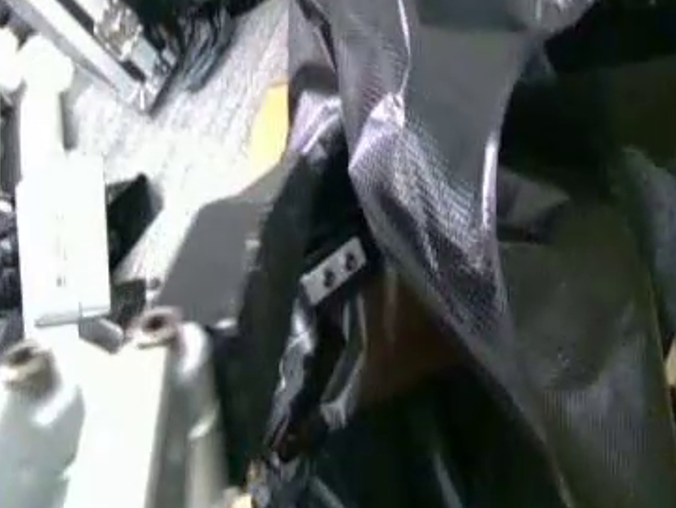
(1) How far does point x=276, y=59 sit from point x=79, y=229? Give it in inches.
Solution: I'd say 37.0 in.
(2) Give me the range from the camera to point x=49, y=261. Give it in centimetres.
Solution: Around 22.3 cm.
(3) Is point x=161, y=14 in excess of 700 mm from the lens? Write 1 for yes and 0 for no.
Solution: 1
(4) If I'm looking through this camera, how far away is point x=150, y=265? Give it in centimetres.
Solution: Point x=150, y=265 sits about 108.4 cm away.
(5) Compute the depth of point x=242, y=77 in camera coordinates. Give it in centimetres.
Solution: Its depth is about 116.9 cm.
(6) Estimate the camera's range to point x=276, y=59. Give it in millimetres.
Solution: 1126 mm, roughly.
